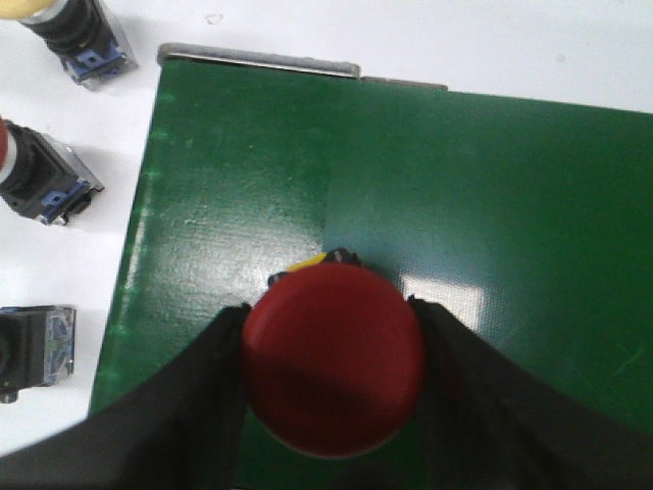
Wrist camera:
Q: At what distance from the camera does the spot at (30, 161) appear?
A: Somewhere near 21.3cm.
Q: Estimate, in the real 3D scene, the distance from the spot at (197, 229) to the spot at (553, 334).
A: About 13.0cm, straight-line.
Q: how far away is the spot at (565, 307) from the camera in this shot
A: The depth is 17.2cm.
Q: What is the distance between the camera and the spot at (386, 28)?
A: That's 26.4cm.
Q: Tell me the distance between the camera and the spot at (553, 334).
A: About 17.1cm from the camera.
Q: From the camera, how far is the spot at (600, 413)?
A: It's roughly 7.3cm from the lens.
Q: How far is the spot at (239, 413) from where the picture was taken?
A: About 11.2cm from the camera.
